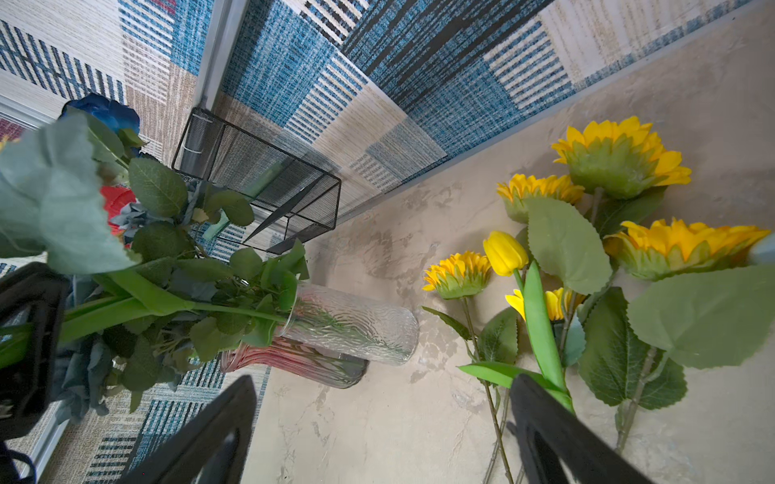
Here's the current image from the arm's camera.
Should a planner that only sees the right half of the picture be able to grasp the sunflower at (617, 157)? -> yes
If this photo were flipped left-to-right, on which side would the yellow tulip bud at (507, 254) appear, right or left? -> left
